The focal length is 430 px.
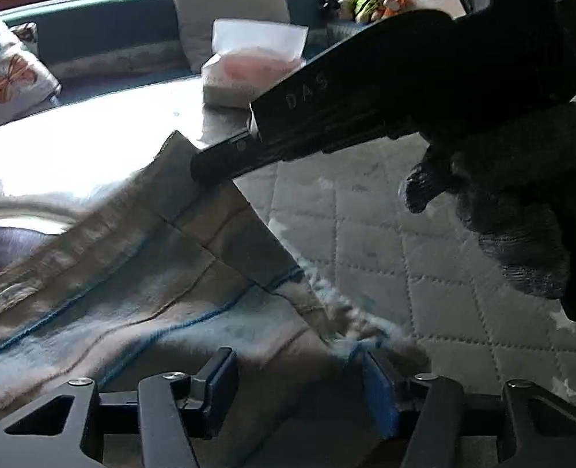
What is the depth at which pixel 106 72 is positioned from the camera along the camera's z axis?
1.630 meters

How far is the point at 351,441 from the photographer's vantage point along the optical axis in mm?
164

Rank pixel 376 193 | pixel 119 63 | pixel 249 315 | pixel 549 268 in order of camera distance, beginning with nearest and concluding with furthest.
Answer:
1. pixel 549 268
2. pixel 249 315
3. pixel 376 193
4. pixel 119 63

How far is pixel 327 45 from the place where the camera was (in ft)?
7.316

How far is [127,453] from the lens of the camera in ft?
0.475

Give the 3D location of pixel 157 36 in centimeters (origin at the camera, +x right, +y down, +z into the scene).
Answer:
(-58.8, -89.1, 170.7)

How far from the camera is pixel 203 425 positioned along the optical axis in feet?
0.321

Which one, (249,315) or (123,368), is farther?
(249,315)

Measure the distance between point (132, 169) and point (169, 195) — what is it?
6.72 inches

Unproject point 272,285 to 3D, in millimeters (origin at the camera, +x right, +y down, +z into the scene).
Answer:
(-8, 26, 216)

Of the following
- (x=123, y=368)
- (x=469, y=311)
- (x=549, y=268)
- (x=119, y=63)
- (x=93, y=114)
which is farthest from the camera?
(x=119, y=63)

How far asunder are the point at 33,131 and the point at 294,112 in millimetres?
420

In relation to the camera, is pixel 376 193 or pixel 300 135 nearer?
pixel 300 135

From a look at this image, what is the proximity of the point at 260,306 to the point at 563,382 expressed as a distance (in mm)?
197

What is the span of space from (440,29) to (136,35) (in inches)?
73.40

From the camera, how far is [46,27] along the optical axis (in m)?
1.371

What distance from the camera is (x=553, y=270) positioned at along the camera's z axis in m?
0.140

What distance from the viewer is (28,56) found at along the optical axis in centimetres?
122.2

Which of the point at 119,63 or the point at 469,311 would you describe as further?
the point at 119,63

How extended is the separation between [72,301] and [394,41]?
19.2cm

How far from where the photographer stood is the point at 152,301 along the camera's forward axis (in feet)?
0.673

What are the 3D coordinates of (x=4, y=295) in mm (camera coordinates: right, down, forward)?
(-156, 32, 196)

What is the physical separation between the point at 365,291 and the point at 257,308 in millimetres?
92
